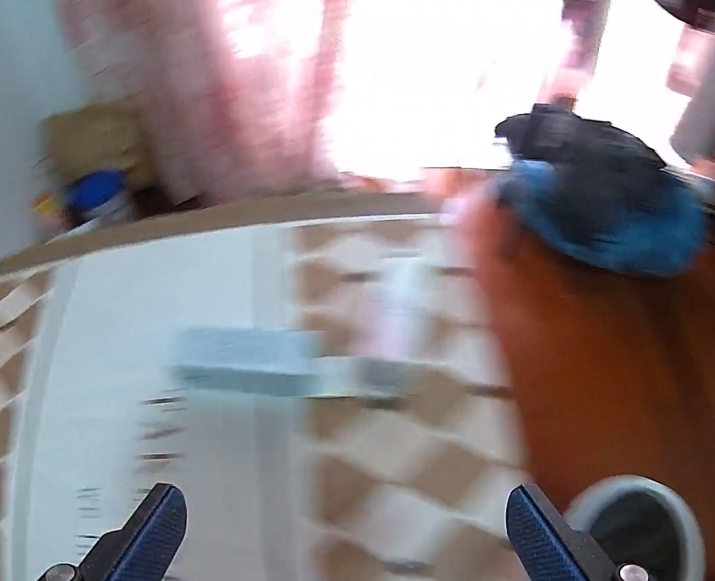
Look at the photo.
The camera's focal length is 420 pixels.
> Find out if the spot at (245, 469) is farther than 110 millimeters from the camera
Yes
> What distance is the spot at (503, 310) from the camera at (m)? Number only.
0.918
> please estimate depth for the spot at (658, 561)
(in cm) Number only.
39.7
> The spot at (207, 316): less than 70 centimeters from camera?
Yes
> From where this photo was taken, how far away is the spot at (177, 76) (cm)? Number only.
68.1
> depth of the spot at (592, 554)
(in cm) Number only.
6.4
